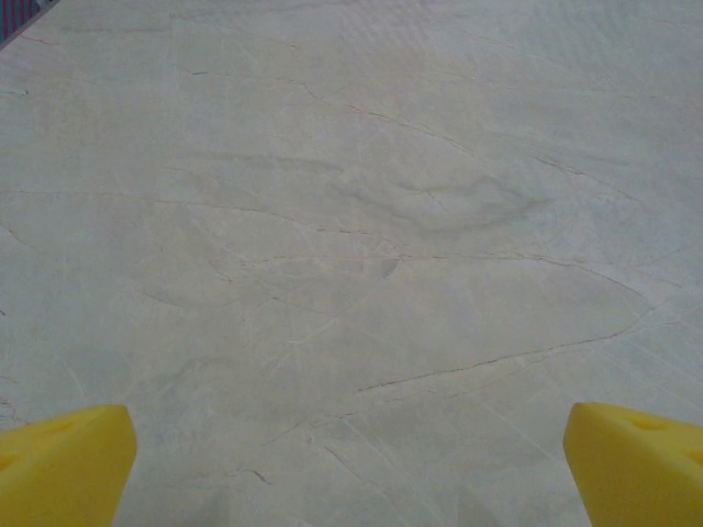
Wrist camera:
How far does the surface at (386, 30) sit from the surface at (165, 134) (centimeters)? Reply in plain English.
The real-world distance between the surface at (165, 134) and the surface at (386, 30) is approximately 16.7 cm.

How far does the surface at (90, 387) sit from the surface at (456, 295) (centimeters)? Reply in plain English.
The real-world distance between the surface at (456, 295) and the surface at (90, 387) is approximately 13.3 cm.

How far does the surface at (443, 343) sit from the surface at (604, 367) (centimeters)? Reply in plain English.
The real-world distance between the surface at (604, 367) and the surface at (443, 343) is approximately 5.6 cm.

